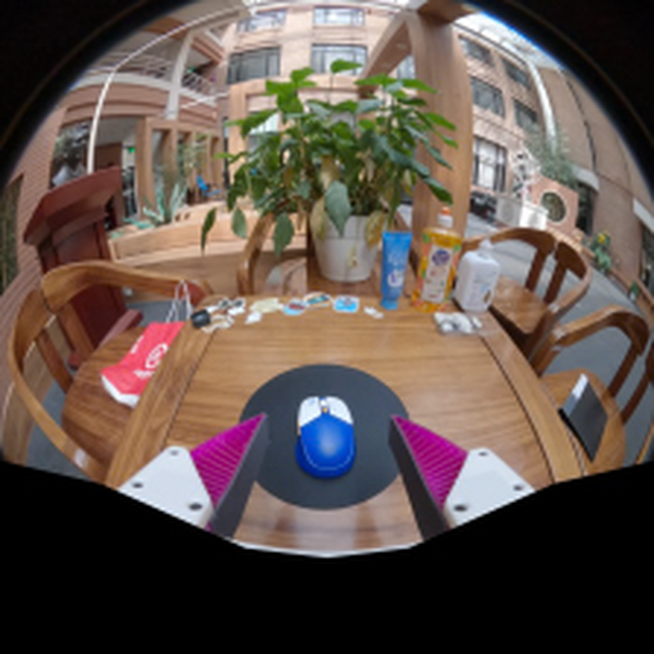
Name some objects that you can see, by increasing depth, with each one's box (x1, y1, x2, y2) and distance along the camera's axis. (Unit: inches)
blue computer mouse: [295, 397, 356, 479], 9.4 in
round black mouse pad: [242, 365, 409, 511], 12.7 in
yellow liquid bottle: [412, 207, 461, 312], 17.2 in
blue tube: [380, 231, 412, 309], 17.8 in
black key fob: [190, 309, 210, 330], 17.9 in
white pump bottle: [453, 239, 499, 312], 18.0 in
red bag: [102, 292, 184, 409], 18.2 in
sticker: [201, 315, 234, 333], 18.6 in
sticker: [283, 298, 307, 315], 20.5 in
sticker: [251, 298, 283, 312], 20.9 in
sticker: [333, 295, 359, 312], 21.6 in
sticker: [304, 292, 330, 307], 21.7 in
wooden chair: [461, 228, 593, 359], 31.5 in
green potted plant: [219, 67, 455, 280], 31.6 in

